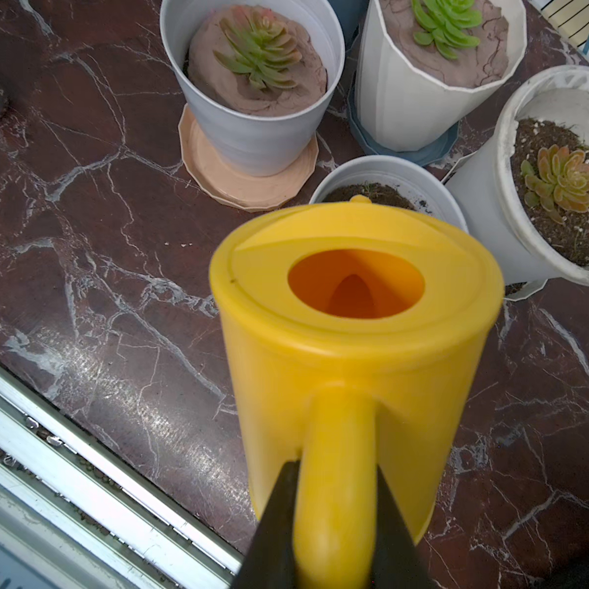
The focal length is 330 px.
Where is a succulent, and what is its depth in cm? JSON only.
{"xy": [260, 40], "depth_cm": 24.3}
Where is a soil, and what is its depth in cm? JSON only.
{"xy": [577, 238], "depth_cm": 29.8}
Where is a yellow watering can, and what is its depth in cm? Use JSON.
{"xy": [358, 395], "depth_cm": 7.7}
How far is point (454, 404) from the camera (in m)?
0.097
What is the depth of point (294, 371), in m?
0.080
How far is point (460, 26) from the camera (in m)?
0.272
